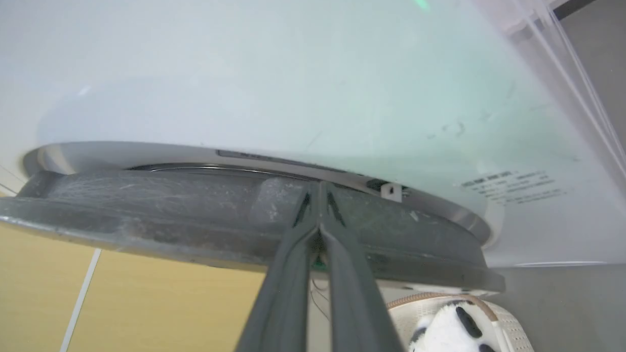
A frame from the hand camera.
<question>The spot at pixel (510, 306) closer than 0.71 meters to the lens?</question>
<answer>Yes</answer>
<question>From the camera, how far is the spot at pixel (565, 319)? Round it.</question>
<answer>0.39 meters</answer>
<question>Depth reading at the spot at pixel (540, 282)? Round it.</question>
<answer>0.43 meters</answer>
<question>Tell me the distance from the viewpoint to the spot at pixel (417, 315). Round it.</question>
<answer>0.51 meters</answer>
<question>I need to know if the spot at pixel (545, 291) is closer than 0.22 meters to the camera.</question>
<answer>No</answer>
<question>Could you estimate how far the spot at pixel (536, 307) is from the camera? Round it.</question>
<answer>0.42 meters</answer>
